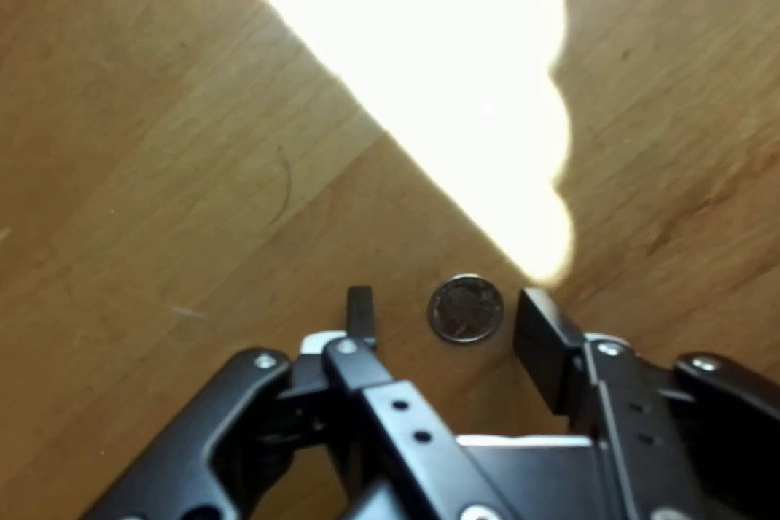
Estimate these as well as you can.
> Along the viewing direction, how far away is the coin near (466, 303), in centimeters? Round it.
Around 17 centimeters
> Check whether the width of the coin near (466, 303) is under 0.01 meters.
No
